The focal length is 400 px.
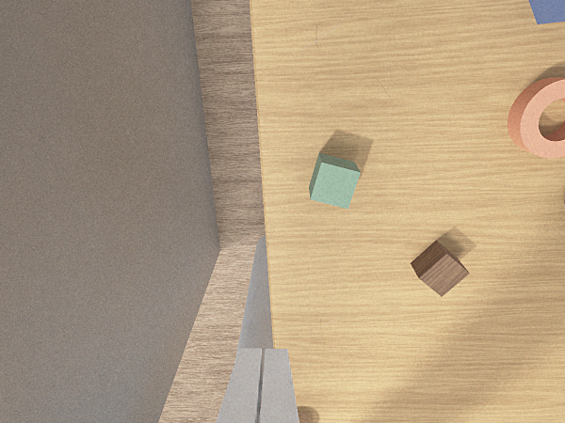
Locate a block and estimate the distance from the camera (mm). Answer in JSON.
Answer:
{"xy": [439, 268], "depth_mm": 334}

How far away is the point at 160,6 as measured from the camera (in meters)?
0.712

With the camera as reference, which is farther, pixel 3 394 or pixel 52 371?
pixel 52 371

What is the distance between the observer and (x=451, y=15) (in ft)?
0.938

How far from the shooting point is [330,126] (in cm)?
31.8

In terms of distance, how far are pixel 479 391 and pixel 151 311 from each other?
18.07 inches

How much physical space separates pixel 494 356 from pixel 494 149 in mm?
217

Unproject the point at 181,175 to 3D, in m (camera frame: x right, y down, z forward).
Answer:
(-0.205, -0.073, 0.803)

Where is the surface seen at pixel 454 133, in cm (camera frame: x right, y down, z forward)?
(13.8, -6.3, 31.7)

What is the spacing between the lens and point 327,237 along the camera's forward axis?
354 millimetres

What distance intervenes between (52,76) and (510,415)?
59.0 centimetres

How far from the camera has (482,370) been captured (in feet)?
1.336

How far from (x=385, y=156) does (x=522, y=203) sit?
12.7 cm

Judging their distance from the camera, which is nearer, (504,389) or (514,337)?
(514,337)

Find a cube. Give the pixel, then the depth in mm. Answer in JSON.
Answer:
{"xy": [333, 180], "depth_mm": 302}

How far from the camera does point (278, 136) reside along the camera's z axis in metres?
0.322

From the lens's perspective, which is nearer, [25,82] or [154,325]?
[25,82]

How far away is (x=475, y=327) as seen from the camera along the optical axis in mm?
387

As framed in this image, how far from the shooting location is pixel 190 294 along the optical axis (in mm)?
841
